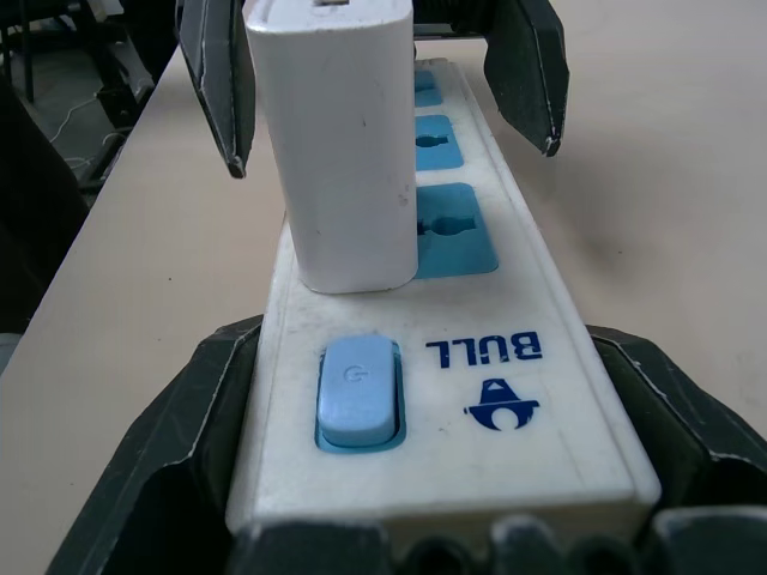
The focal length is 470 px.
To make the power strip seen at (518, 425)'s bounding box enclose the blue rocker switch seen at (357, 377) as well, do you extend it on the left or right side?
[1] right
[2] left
[2] left
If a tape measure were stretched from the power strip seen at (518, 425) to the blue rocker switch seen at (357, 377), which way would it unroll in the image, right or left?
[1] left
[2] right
[1] left
